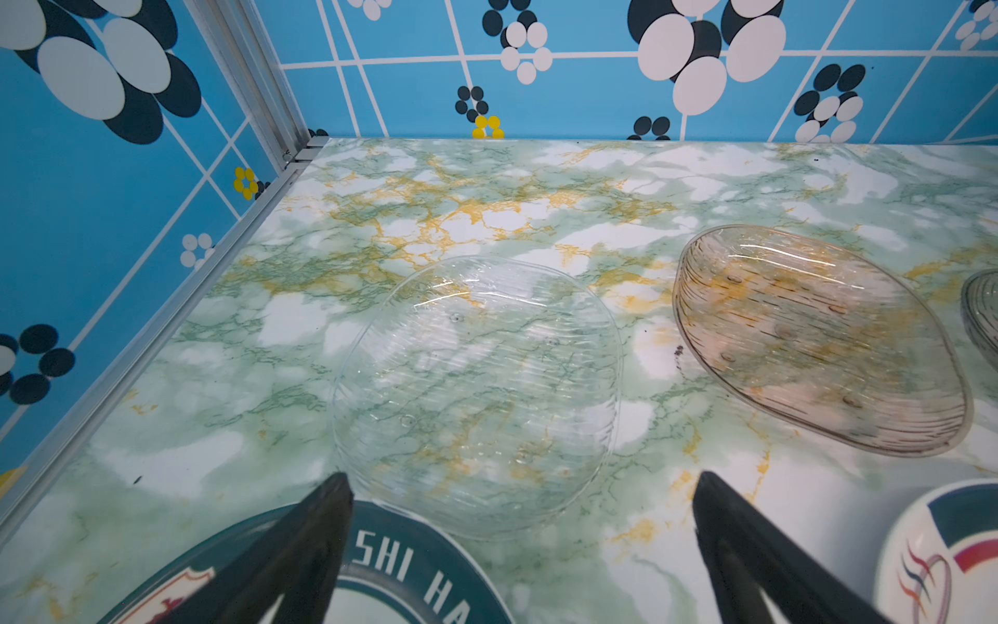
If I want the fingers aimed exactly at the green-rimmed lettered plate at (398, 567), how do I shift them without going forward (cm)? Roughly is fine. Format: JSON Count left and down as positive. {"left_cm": 5, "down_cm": 8}
